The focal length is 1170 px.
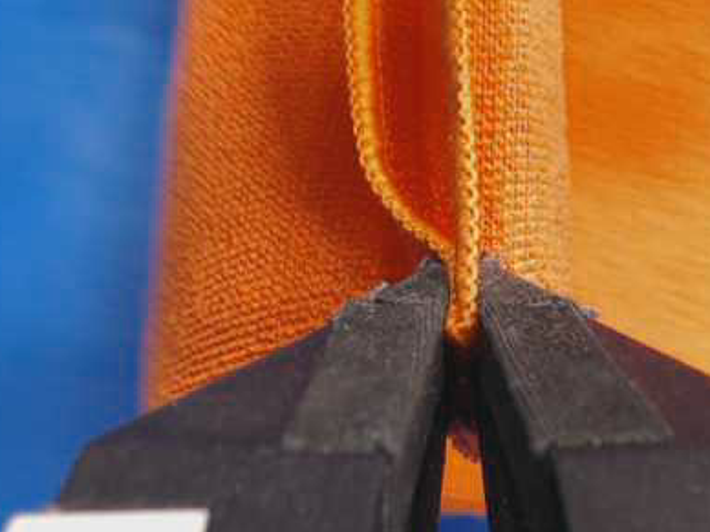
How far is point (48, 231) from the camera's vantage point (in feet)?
0.816

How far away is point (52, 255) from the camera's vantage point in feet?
0.809

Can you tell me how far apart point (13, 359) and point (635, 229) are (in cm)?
12.6

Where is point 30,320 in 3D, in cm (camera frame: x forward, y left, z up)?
(24.2, 6.6, -1.1)

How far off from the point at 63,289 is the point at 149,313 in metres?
0.020

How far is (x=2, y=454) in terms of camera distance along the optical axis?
233mm

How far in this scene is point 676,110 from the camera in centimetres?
22.1

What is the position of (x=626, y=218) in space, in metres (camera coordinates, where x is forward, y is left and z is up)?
(0.214, -0.051, 0.009)

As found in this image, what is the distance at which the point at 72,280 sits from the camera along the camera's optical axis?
24.4 centimetres

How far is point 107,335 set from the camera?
0.780 ft

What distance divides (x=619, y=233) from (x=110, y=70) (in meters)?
0.119

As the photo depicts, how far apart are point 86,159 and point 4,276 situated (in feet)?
0.099

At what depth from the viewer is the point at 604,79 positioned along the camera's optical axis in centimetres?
22.5

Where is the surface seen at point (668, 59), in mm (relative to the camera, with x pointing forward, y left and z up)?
(225, -61, 41)

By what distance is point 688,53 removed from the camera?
0.225 metres

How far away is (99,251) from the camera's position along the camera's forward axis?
0.245 m
